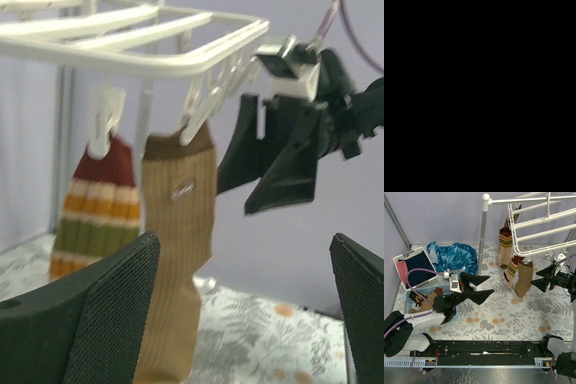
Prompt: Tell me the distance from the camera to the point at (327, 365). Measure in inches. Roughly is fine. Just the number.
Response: 21

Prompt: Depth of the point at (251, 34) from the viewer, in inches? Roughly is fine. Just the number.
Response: 15

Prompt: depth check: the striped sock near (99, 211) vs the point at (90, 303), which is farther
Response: striped sock near (99, 211)

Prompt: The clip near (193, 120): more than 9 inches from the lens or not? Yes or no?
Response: yes

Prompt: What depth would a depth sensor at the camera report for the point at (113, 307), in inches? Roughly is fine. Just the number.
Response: 4

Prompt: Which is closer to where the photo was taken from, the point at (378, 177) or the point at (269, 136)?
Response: point at (269, 136)

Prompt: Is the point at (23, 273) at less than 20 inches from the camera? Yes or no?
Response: no

